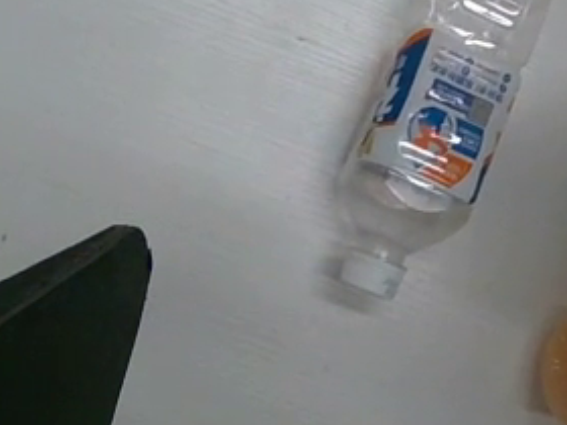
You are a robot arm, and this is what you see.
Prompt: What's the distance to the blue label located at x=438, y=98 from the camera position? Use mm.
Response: 375 mm

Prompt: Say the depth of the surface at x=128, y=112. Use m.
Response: 0.418 m

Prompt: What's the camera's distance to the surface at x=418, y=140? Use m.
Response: 0.373 m

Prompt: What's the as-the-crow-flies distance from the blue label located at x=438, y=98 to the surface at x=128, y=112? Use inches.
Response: 6.2 in

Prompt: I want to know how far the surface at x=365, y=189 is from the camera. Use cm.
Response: 42.5 cm

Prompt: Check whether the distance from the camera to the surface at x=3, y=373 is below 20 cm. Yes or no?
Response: Yes

